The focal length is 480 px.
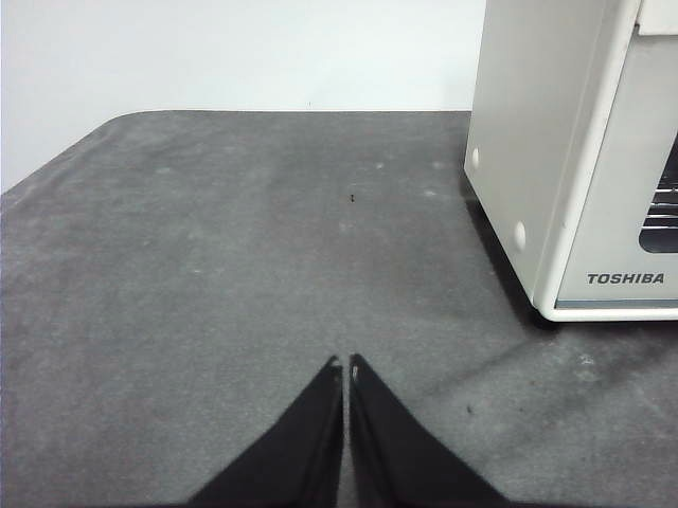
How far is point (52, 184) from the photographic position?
1.632ft

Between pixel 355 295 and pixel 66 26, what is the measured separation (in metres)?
0.580

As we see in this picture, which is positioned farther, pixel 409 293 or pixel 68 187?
pixel 68 187

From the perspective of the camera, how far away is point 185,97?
685 millimetres

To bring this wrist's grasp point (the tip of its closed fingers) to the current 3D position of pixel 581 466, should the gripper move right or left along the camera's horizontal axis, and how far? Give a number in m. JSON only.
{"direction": "right", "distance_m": 0.109}

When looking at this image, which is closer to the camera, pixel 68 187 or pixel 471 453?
pixel 471 453

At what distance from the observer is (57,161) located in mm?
553

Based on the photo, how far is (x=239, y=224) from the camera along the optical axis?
1.388 feet

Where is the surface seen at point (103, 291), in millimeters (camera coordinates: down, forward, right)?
(26, 344, -173)

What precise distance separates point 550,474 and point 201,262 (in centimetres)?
27.2

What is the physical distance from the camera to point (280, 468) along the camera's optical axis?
0.073 metres

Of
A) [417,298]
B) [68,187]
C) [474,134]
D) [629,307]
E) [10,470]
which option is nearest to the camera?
[10,470]

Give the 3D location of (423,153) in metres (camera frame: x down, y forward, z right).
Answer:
(-0.117, 0.556, 0.088)

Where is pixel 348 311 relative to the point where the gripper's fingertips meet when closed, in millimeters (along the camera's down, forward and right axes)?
(11, 189, 1)

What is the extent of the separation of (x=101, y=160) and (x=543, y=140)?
1.606ft

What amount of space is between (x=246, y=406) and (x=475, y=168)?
264mm

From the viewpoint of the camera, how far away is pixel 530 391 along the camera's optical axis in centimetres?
26.3

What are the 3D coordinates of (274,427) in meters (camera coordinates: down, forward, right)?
(0.030, 0.084, -0.013)

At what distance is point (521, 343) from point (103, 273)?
300mm

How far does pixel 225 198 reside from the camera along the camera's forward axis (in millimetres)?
466

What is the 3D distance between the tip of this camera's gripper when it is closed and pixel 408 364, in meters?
0.157

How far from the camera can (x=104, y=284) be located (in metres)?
0.352

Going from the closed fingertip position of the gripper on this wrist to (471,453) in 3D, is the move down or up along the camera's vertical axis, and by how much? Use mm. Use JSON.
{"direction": "down", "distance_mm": 69}

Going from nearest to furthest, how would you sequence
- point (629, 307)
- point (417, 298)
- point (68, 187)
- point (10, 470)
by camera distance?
1. point (10, 470)
2. point (629, 307)
3. point (417, 298)
4. point (68, 187)

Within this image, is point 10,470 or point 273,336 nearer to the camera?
point 10,470

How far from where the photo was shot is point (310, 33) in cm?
63.7

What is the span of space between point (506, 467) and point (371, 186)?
314 millimetres
